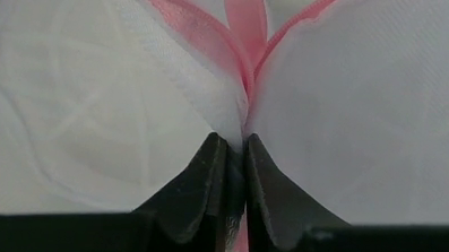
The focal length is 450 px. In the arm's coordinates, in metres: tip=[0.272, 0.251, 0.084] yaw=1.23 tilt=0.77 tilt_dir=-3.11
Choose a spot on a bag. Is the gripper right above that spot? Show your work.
Bag: at (424, 95)
Where the gripper would land: (276, 95)
Gap right in the picture ≈ 0.063 m
Gap up in the picture ≈ 0.002 m
Picture right, in the arm's axes = (cos(yaw), sin(yaw)) = (cos(1.23), sin(1.23)) = (0.334, 0.942)
Picture up, in the arm's axes = (-sin(yaw), cos(yaw)) = (-0.942, 0.334)
Move = gap right × picture right + gap up × picture up = 0.063 × (0.334, 0.942) + 0.002 × (-0.942, 0.334) = (0.019, 0.060) m
New position = tip + move = (0.272, 0.251) + (0.019, 0.060) = (0.291, 0.311) m
Length of the move = √(0.019² + 0.060²) = 0.063 m
Lined up (within 0.02 m)? 0.063 ≥ 0.02, so no
